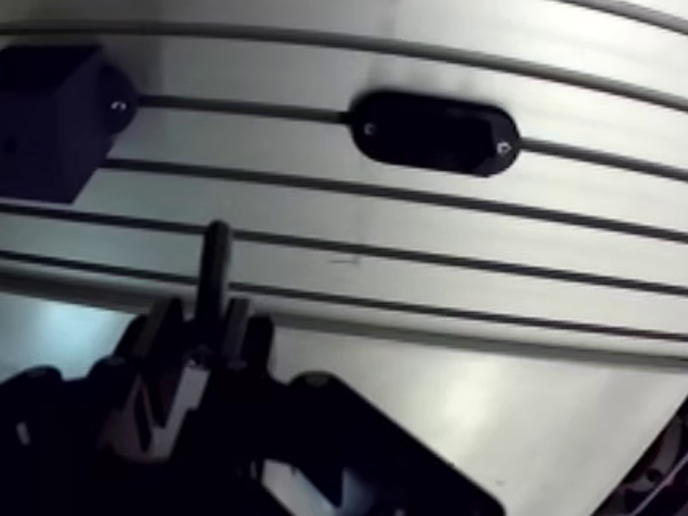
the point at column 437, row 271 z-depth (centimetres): 43.6
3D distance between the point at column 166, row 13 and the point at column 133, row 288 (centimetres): 23.0
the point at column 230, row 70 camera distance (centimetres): 34.8
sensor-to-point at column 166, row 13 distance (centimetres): 32.6
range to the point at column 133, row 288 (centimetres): 46.7
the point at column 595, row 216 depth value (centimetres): 39.5
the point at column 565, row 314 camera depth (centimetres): 45.4
